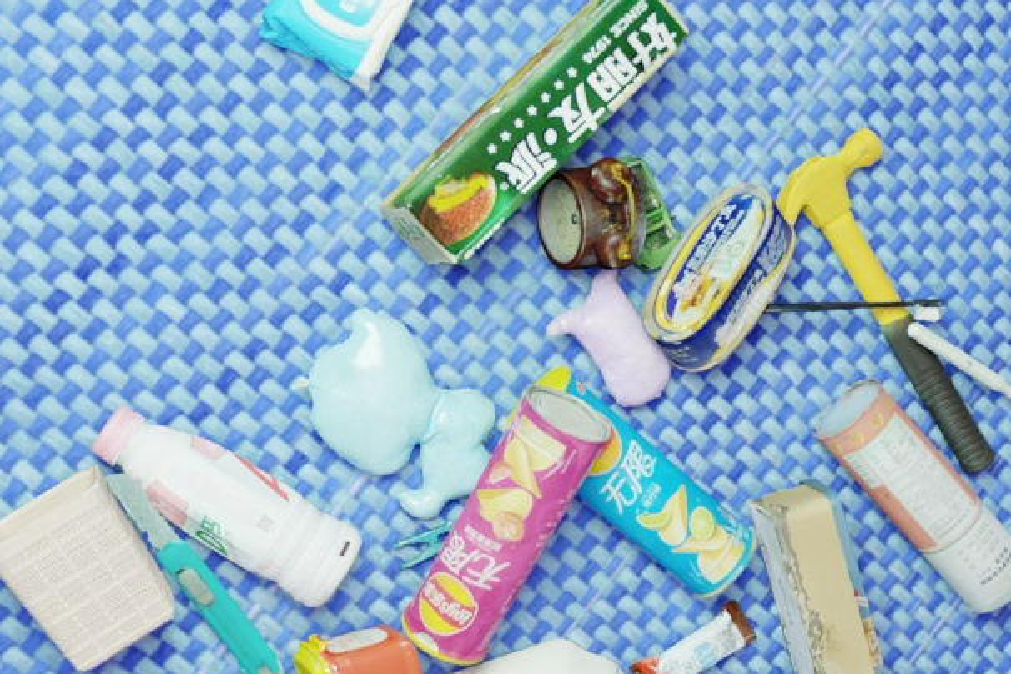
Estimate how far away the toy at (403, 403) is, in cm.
114.4
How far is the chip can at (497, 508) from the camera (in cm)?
112.8
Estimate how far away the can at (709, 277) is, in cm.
118.4
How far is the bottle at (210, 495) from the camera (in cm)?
110.7
